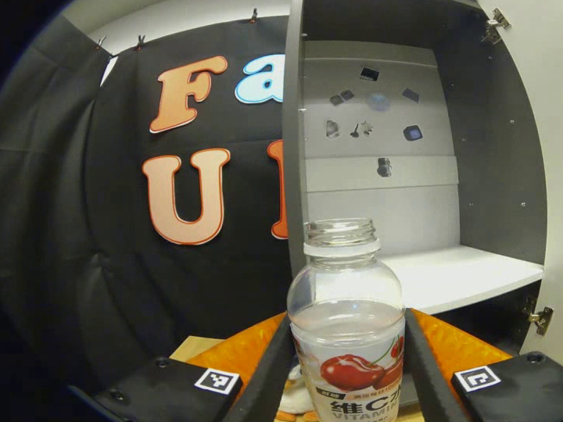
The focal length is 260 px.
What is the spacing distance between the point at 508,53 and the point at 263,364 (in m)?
0.55

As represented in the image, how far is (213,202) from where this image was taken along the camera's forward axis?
2.318 feet

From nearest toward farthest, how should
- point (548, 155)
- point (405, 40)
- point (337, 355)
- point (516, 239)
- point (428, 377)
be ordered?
point (428, 377) → point (337, 355) → point (548, 155) → point (516, 239) → point (405, 40)

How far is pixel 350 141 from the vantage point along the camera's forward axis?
0.50 metres

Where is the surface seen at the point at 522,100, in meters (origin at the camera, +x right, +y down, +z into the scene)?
(0.364, -0.203, 0.215)

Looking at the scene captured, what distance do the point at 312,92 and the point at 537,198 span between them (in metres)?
0.52

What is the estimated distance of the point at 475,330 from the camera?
338mm

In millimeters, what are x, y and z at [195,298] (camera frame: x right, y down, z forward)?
(-295, 316, 744)

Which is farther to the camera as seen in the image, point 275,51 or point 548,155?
point 275,51

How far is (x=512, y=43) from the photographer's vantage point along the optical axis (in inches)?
7.03

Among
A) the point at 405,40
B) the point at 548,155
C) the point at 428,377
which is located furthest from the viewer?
the point at 405,40

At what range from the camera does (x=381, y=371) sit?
10.1 centimetres

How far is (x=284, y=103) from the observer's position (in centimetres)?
21.9

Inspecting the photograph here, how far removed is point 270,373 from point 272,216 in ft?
1.95

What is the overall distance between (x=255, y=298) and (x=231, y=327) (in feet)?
0.56

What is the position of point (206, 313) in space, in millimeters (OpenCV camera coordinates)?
(-266, 379, 744)

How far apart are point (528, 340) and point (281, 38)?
1175 mm

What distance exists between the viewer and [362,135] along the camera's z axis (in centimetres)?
49.8

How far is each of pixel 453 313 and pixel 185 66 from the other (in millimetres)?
1196

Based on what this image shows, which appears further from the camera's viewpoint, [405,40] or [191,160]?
[191,160]

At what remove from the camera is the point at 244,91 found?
71.4 centimetres

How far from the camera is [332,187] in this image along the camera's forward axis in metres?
0.50

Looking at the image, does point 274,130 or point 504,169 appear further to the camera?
point 274,130
